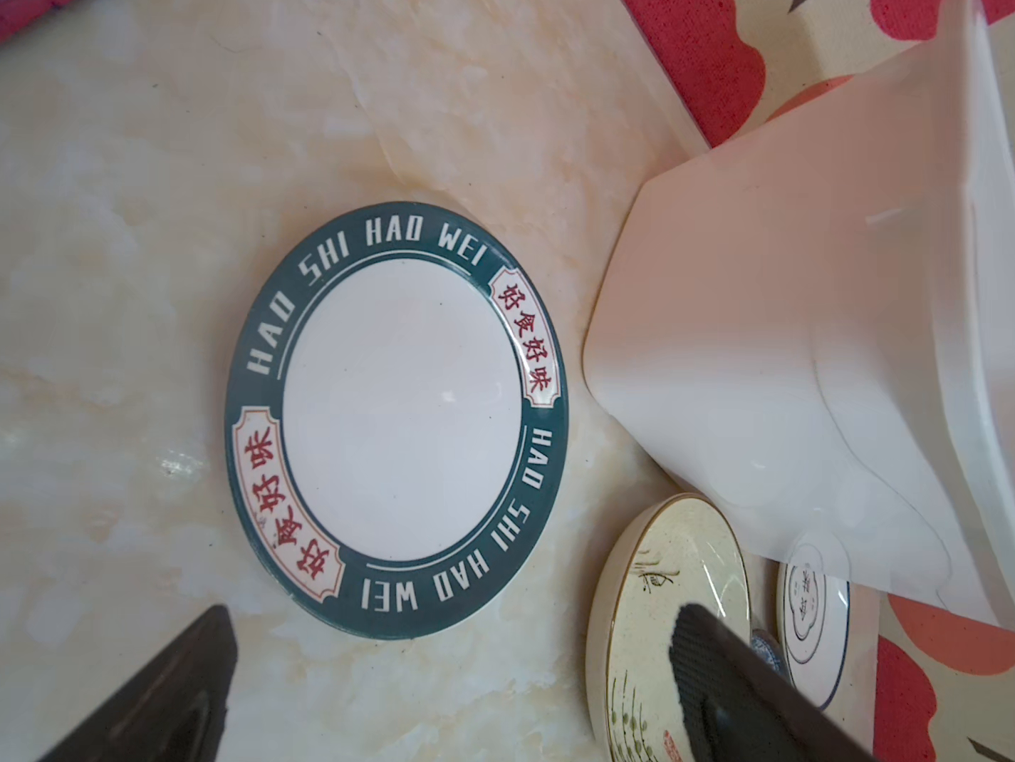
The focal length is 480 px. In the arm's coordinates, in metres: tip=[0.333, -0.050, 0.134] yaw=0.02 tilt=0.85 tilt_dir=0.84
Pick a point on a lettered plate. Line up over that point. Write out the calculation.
Lettered plate: pixel (397, 396)
Where the gripper would land: (282, 528)
Error right in the image ~ 0.053 m
Error up in the image ~ 0.047 m
Image right, in the arm's axes = (cos(yaw), sin(yaw)) = (cos(0.02), sin(0.02)) = (1.000, 0.020)
Image up, in the arm's axes = (-sin(yaw), cos(yaw)) = (-0.020, 1.000)
Move = error right * image right + error up * image up = 0.053 * (1.000, 0.020) + 0.047 * (-0.020, 1.000) = (0.052, 0.048) m
Goal = tip + move = (0.333, -0.050) + (0.052, 0.048) = (0.385, -0.002) m
Distance to move = sqrt(0.052**2 + 0.048**2) = 0.071 m
Already lined up (within 0.02 m)? 0.071 >= 0.02, so no
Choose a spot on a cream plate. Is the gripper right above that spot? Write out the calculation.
Cream plate: pixel (673, 563)
Where the gripper would land: (282, 528)
Error right in the image ~ 0.281 m
Error up in the image ~ -0.060 m
Image right, in the arm's axes = (cos(yaw), sin(yaw)) = (cos(0.02), sin(0.02)) = (1.000, 0.020)
Image up, in the arm's axes = (-sin(yaw), cos(yaw)) = (-0.020, 1.000)
Move = error right * image right + error up * image up = 0.281 * (1.000, 0.020) + (-0.060) * (-0.020, 1.000) = (0.282, -0.054) m
Goal = tip + move = (0.333, -0.050) + (0.282, -0.054) = (0.615, -0.104) m
Distance to move = sqrt(0.282**2 + (-0.054)**2) = 0.287 m
Lined up (within 0.02 m)? 0.287 >= 0.02, so no
